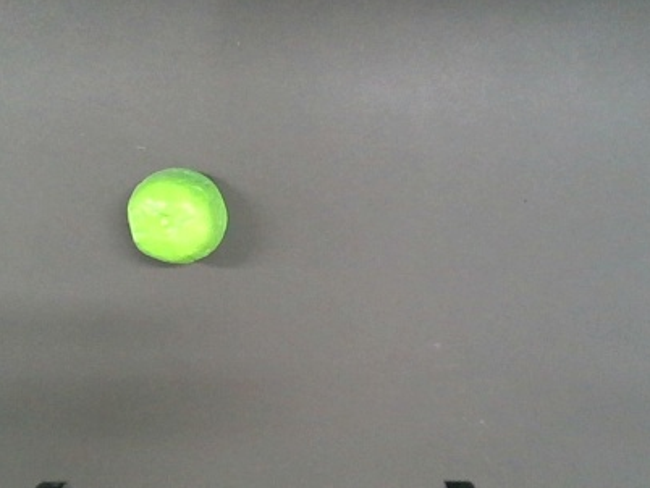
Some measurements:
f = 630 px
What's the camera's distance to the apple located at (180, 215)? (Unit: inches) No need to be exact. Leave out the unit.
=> 18
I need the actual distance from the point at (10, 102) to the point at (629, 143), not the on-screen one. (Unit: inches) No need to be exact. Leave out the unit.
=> 20
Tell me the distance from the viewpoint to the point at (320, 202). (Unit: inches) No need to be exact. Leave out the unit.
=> 21
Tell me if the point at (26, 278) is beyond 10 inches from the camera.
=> yes
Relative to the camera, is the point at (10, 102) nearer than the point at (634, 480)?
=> yes
